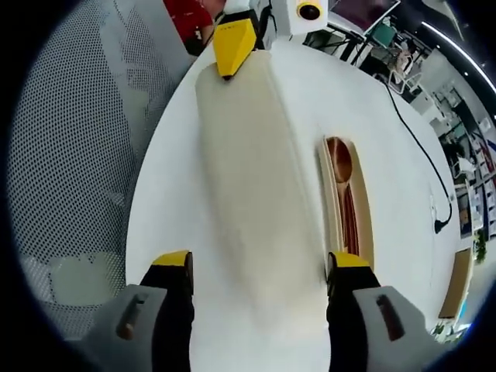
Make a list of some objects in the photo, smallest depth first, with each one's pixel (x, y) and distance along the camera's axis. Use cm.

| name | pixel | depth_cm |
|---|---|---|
| beige rectangular tray | [335, 222] | 15.2 |
| wooden spoon | [341, 159] | 17.9 |

